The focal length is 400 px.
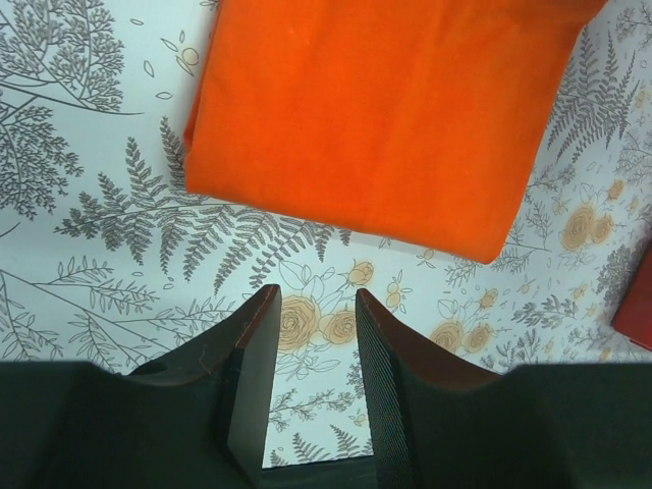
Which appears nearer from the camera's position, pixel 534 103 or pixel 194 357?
pixel 194 357

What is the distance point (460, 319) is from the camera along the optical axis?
13.02 inches

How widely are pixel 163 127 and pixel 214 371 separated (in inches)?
5.81

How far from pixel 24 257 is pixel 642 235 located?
1.784 ft

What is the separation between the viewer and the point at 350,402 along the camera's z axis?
0.30 meters

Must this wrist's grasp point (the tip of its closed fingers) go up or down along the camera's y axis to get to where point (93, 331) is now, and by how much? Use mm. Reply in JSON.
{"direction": "down", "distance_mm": 24}

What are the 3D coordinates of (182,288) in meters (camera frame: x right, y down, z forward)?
(-0.073, 0.022, 0.214)

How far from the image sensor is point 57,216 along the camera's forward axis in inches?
6.97

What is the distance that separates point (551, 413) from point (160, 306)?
0.685 feet

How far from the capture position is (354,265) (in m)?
0.26

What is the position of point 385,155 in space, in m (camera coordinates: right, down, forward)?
(0.037, -0.051, 0.221)

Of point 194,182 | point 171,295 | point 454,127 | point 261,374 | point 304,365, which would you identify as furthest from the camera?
point 304,365

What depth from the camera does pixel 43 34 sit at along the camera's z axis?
15.5cm

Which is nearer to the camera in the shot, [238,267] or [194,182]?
[194,182]

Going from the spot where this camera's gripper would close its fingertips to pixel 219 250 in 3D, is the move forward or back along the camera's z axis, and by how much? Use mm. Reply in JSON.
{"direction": "forward", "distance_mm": 67}

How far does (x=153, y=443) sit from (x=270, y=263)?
18.4 cm

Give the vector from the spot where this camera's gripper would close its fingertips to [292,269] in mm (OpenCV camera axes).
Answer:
(-14, -5, 92)

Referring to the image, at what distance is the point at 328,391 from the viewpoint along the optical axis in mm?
288

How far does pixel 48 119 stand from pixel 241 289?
0.12 m

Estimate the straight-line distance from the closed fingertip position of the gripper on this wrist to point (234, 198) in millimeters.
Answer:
76

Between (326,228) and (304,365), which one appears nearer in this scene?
(326,228)

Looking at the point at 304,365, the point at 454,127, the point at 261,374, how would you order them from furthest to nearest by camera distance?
the point at 304,365 → the point at 454,127 → the point at 261,374

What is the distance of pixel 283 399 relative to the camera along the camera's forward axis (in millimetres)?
271

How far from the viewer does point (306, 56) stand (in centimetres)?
18.8

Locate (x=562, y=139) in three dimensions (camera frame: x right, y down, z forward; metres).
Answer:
(0.196, -0.087, 0.317)

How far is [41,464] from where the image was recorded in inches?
1.21

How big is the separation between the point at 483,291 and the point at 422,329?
66 mm
